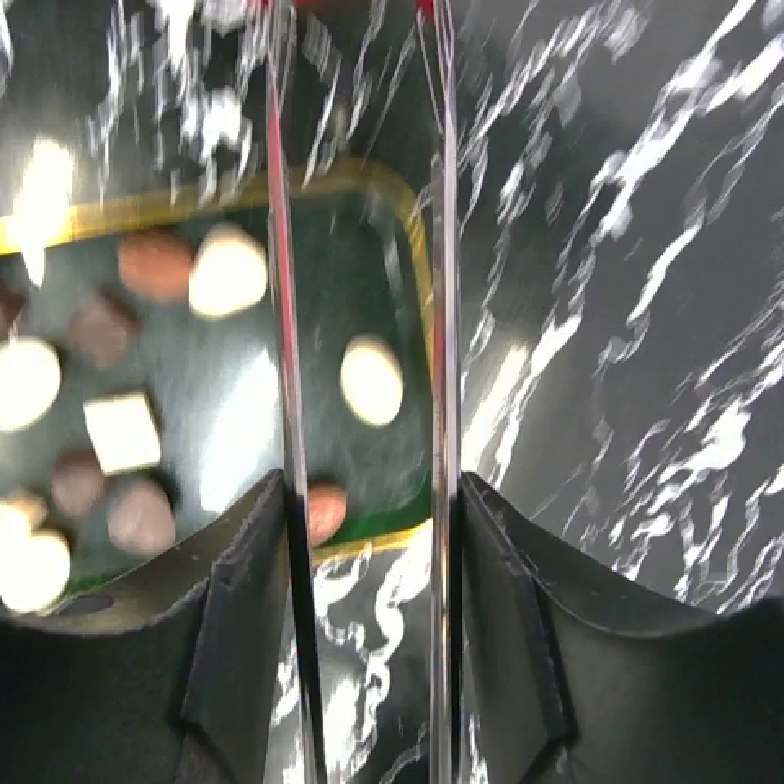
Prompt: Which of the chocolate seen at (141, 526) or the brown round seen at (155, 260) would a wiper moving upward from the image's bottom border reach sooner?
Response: the chocolate

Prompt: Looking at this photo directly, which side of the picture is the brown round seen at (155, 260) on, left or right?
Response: left

